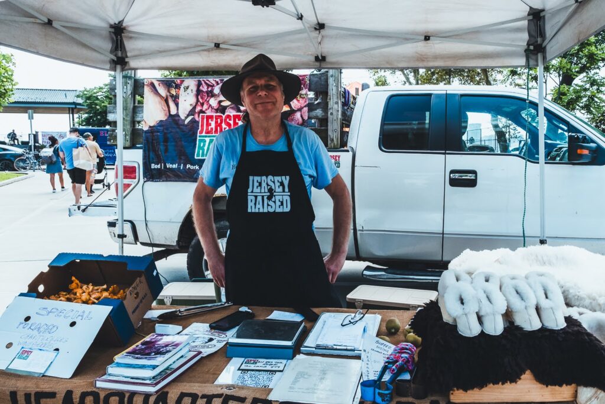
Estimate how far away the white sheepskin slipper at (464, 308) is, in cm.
137.1
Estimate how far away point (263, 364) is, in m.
1.63
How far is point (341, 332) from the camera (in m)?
1.84
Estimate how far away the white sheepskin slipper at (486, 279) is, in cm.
150.1
